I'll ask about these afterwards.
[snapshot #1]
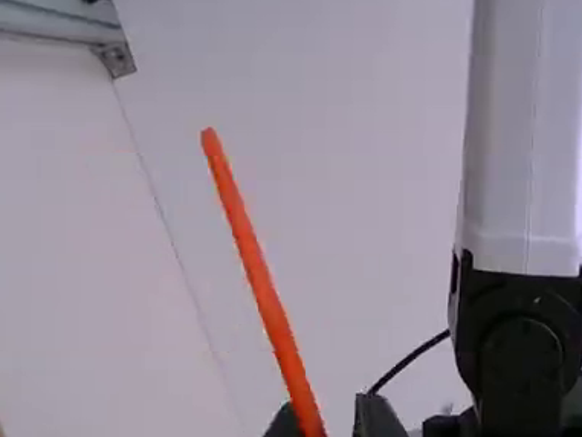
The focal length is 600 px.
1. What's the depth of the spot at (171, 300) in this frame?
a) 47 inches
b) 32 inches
b
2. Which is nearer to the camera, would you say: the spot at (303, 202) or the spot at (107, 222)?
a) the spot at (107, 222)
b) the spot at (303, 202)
a
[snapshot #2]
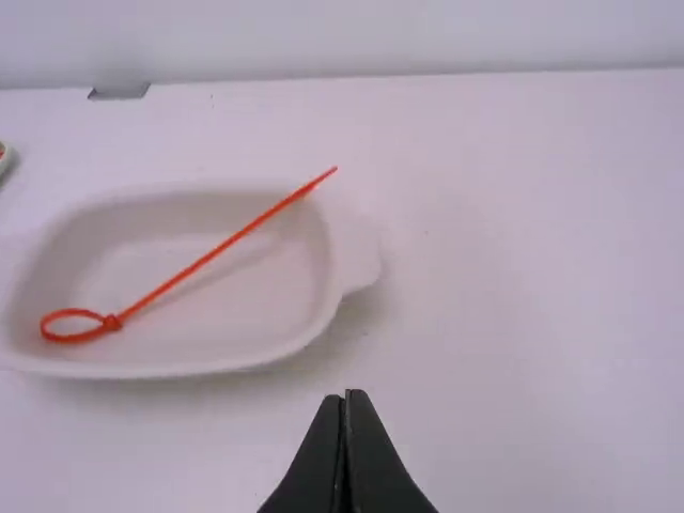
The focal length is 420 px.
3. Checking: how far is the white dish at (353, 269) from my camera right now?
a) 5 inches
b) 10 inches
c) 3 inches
b
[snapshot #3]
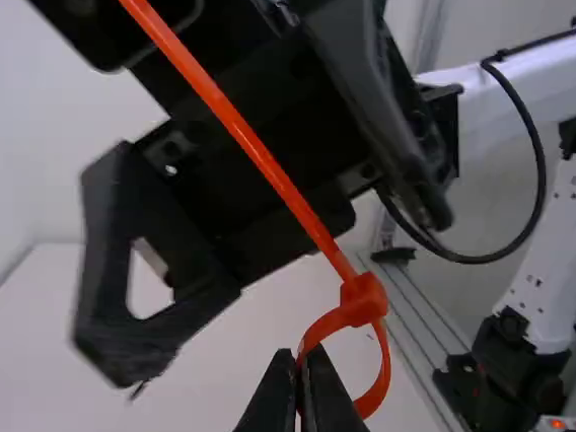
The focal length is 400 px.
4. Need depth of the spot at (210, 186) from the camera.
6 inches.
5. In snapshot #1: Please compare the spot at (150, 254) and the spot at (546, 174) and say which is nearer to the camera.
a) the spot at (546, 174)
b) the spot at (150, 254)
a
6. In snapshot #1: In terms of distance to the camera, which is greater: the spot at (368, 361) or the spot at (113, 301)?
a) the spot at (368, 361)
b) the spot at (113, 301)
a
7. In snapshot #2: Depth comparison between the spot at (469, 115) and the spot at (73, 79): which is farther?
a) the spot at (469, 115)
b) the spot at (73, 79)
b
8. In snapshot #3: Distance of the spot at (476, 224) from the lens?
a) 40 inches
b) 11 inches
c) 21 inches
a
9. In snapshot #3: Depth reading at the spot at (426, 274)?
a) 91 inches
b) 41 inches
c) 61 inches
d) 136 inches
b
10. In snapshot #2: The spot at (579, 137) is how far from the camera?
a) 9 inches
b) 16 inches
b
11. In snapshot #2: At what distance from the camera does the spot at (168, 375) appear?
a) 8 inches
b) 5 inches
a
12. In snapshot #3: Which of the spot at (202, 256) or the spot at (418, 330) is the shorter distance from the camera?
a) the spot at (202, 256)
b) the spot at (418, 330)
a
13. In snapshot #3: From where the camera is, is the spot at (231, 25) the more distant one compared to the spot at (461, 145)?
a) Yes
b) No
b
